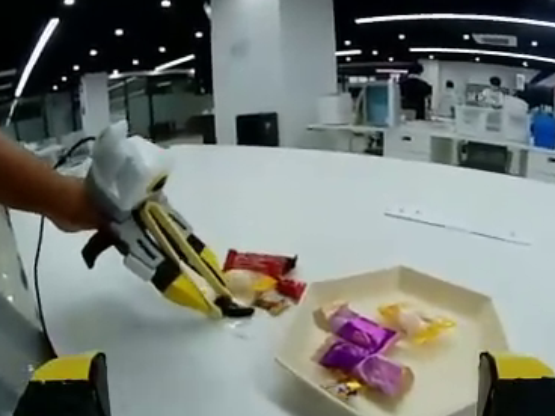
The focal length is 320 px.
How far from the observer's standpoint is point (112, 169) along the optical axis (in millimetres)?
265

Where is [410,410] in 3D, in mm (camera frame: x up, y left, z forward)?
(-153, -98, 189)

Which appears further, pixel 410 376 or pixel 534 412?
pixel 410 376

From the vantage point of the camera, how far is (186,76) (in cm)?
549.0

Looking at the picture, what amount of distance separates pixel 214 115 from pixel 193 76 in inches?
101.05

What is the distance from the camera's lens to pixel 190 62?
542.6cm

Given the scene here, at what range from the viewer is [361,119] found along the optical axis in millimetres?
2681

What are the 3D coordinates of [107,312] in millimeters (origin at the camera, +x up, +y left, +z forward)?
(-127, 212, 339)

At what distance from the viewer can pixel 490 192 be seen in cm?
71.3

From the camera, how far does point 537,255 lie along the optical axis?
386mm

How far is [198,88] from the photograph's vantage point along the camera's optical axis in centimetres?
540.2

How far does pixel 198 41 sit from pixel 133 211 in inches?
229.35

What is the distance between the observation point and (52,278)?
16.46 inches

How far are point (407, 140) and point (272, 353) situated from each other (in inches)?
94.64

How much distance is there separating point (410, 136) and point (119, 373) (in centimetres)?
250.6

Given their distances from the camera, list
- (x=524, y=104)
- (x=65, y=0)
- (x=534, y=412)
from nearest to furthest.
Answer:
(x=534, y=412)
(x=524, y=104)
(x=65, y=0)

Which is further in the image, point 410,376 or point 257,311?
point 257,311

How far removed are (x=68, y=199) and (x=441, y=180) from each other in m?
0.905

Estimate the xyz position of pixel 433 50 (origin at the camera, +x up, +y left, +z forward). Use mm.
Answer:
(3110, -2984, 5122)

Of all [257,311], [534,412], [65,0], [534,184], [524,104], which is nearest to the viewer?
[534,412]

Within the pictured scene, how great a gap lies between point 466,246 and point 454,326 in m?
0.242

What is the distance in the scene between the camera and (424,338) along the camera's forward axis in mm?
246

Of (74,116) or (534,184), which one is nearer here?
(534,184)
